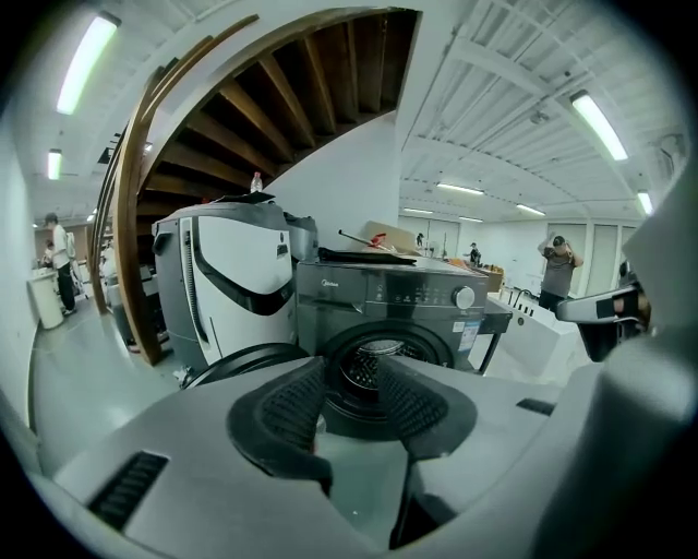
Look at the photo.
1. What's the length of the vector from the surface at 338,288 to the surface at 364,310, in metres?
0.10 metres
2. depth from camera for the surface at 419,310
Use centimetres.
47 centimetres
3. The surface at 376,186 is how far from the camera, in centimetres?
188 centimetres
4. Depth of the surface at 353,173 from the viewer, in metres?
1.81 metres
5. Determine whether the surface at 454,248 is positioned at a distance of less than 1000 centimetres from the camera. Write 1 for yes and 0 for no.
1
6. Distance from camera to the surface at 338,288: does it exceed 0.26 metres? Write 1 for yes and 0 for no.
1
